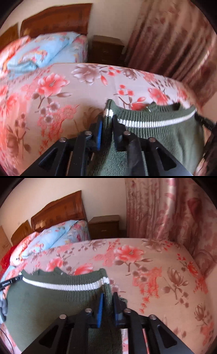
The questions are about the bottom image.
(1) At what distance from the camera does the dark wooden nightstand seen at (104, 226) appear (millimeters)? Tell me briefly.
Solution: The dark wooden nightstand seen at (104, 226) sits about 1102 millimeters away.
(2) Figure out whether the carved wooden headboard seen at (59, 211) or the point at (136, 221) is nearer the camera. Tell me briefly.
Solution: I'd say the point at (136, 221).
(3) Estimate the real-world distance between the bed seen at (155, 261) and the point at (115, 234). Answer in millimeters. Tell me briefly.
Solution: Just about 1139 millimeters.
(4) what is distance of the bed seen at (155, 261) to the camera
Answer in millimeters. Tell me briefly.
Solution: 186 millimeters.
